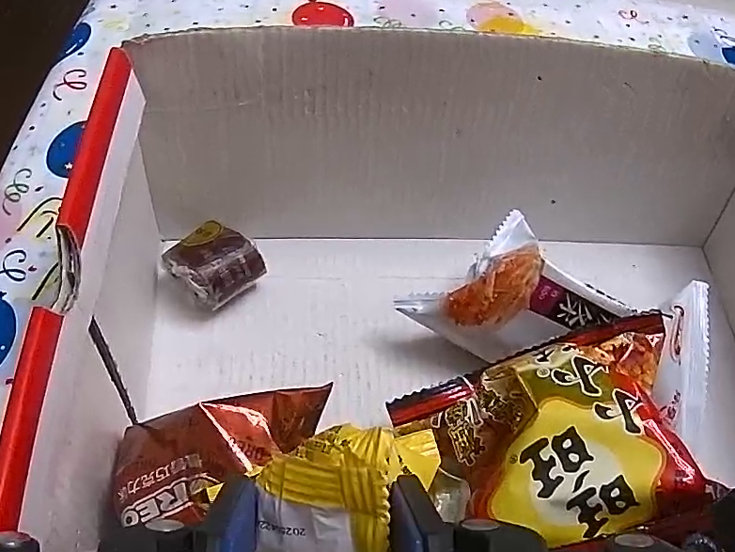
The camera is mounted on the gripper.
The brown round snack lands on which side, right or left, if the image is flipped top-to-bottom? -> left
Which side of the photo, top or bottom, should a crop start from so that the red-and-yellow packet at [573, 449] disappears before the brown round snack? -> bottom
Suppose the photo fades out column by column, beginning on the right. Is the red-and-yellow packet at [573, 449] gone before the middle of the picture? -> yes
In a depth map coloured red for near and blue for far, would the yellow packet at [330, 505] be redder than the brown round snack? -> yes
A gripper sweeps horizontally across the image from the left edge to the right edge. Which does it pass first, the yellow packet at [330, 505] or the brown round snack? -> the brown round snack
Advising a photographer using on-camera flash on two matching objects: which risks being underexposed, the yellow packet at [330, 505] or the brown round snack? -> the brown round snack
